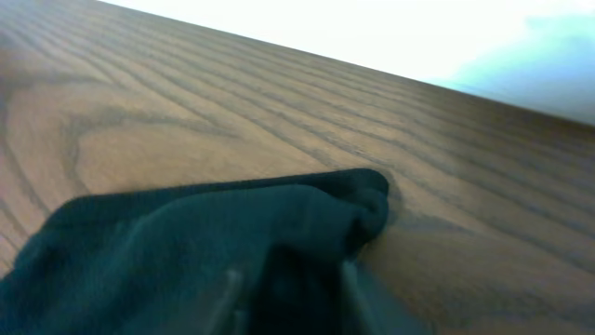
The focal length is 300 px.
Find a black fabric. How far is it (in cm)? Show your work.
Location: (128, 261)
Edge pixels: (20, 252), (356, 251)
Span in the image = √((356 − 20)² + (252 − 251)²) = 336 px
Physical span ≈ 13.4 cm
Depth = focal length × physical span ÷ span in the image = 300 × 13.4 ÷ 336 = 12.0 cm
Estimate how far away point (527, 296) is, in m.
0.102
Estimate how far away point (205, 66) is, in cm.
18.4
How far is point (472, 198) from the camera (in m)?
0.120
